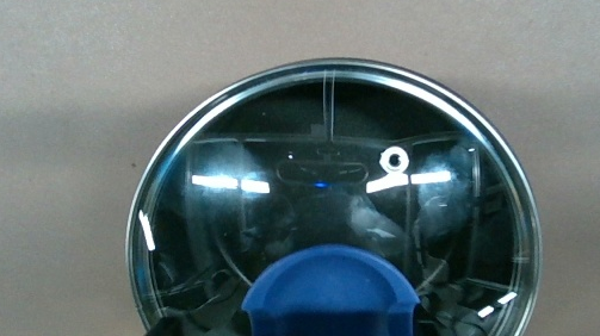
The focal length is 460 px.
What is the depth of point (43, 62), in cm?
25.7
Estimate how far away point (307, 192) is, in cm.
17.8
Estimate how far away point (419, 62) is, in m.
0.253
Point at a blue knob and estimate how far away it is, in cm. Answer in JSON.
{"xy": [329, 335], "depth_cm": 14.8}
